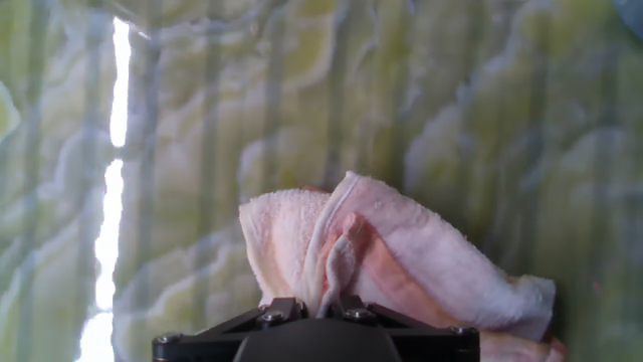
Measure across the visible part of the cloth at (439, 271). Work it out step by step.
Real size ≈ 15.3 cm
Edge pixels: (240, 220), (552, 300)
Size in the image = sqrt((552 - 240)^2 + (300 - 220)^2) = 322 px
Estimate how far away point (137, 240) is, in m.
0.299
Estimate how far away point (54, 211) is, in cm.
30.4
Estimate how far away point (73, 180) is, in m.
0.302
